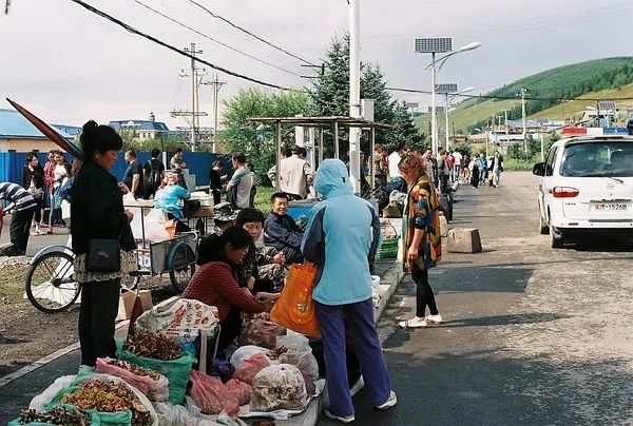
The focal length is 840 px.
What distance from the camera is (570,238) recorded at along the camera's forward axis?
16.5 metres

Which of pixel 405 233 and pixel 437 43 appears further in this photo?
pixel 437 43

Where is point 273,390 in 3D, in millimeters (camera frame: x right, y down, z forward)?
(-290, 1206, 5668)

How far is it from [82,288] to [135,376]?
130 centimetres

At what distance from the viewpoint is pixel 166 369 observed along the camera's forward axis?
5250 millimetres

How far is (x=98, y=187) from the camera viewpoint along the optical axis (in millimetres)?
5801

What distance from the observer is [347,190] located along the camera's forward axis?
6066 millimetres

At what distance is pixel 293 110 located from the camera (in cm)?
5875

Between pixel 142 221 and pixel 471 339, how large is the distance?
14.2 feet

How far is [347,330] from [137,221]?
4.85 metres

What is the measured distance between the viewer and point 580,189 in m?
14.3

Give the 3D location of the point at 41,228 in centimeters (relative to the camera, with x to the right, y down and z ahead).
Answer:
(-670, 37, 2039)

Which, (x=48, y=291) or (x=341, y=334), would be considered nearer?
(x=341, y=334)

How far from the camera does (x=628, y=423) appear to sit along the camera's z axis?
18.8 feet

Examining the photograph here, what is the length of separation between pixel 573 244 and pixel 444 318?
7281 millimetres

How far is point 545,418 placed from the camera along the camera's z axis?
5895mm

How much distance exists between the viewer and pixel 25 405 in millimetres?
6125

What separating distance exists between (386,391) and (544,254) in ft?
30.0

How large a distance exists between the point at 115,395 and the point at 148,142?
69.7 meters

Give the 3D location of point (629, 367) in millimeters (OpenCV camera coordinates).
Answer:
(2693, 1331, 7195)

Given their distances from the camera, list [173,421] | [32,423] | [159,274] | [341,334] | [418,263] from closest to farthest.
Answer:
[32,423] → [173,421] → [341,334] → [418,263] → [159,274]

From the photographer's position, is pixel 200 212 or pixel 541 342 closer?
pixel 541 342

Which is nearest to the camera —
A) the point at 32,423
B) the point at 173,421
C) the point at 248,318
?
the point at 32,423
